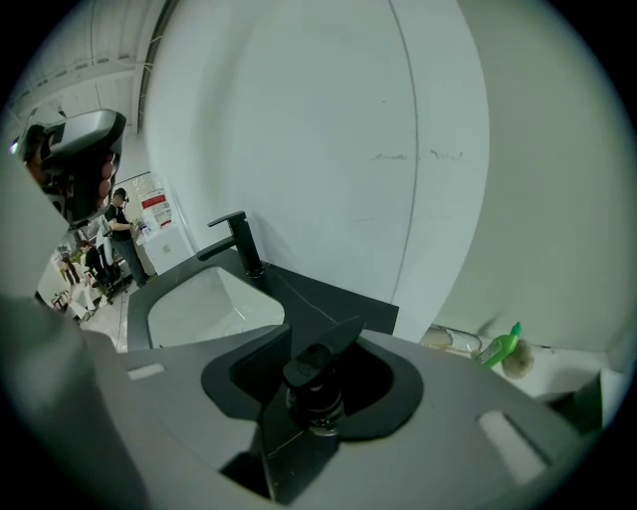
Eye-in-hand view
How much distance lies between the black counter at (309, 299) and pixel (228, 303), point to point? 35.8 cm
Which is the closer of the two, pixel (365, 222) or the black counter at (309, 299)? pixel (365, 222)
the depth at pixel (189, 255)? 111.7 cm
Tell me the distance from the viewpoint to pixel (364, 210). 23.6 cm
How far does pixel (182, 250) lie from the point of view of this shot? 104.6 cm
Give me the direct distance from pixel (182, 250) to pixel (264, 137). 134.2 cm
